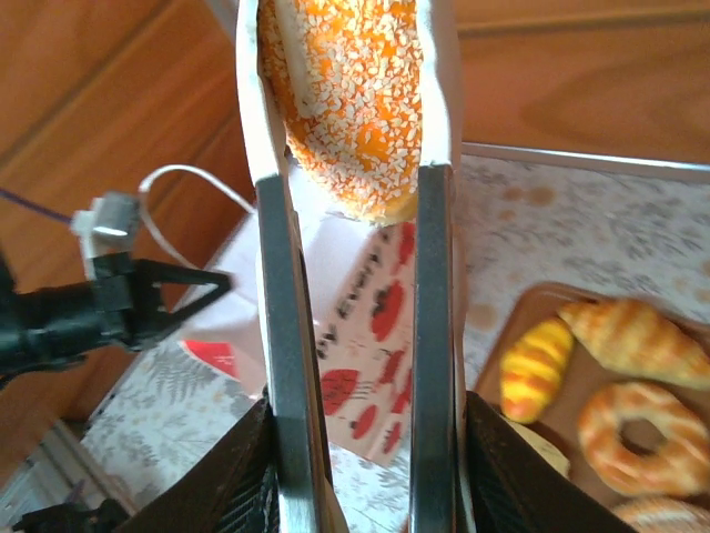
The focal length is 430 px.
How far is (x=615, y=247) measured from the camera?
0.53 m

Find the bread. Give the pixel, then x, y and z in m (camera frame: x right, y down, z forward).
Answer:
[355,100], at (0.000, -0.046, 0.117)

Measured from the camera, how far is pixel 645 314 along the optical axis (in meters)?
0.43

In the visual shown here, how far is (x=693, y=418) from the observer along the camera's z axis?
384mm

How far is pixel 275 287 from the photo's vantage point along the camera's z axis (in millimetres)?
90

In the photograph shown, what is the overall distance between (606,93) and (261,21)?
58.7 centimetres

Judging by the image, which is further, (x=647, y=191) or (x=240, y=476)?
(x=647, y=191)

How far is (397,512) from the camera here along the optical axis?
0.46 metres

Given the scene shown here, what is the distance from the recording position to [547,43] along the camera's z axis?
1.780ft

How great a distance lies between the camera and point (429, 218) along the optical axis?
93 mm

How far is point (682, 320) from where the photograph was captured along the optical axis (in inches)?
17.83

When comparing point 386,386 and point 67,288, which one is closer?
point 67,288

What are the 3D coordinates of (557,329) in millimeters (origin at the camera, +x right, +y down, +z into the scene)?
(219, 64, 470)

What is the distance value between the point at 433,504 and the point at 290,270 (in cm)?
5.2

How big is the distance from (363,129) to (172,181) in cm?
75.0

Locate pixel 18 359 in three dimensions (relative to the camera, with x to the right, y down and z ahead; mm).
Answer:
(-250, 65, 315)

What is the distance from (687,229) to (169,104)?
78.8cm

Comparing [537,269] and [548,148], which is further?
[548,148]
